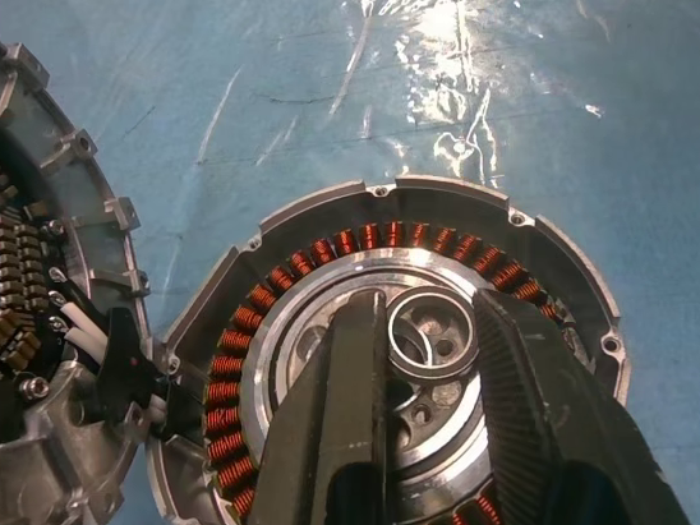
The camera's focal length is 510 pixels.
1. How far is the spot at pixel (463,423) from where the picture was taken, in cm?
9.1cm
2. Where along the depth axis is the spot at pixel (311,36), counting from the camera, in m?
0.235m
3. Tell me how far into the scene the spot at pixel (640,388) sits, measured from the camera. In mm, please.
109mm
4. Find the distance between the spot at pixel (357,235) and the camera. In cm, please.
12.5cm
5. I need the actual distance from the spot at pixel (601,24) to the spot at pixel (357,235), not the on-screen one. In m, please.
0.143m
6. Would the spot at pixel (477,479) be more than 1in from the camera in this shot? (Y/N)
Y
